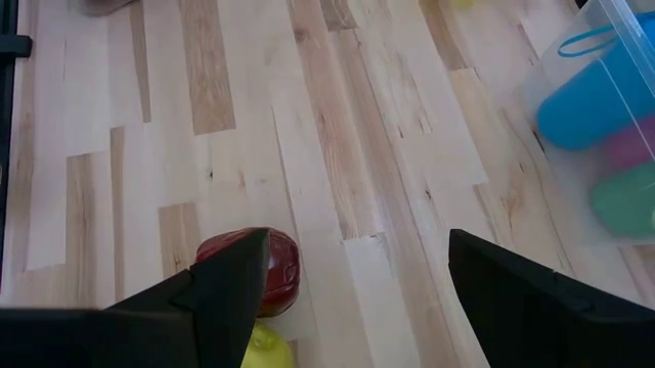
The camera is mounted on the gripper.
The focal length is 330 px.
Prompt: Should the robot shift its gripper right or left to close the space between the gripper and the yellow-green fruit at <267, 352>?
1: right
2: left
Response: 2

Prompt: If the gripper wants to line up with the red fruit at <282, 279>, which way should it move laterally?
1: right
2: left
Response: 2

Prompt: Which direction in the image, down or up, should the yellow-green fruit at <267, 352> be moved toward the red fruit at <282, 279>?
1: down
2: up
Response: 2

